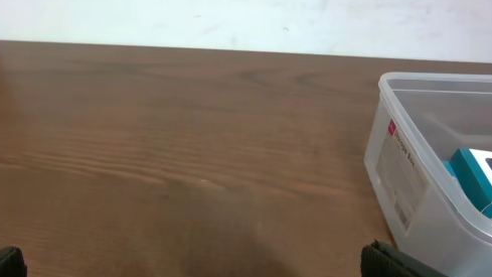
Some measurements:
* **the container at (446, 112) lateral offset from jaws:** right: 24.4 cm
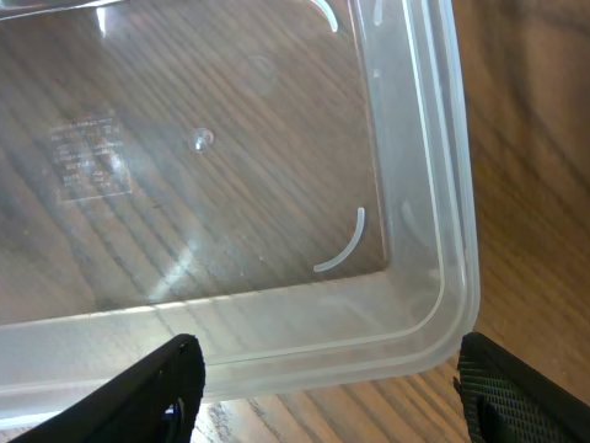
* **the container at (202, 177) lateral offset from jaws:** left: 6.3 cm
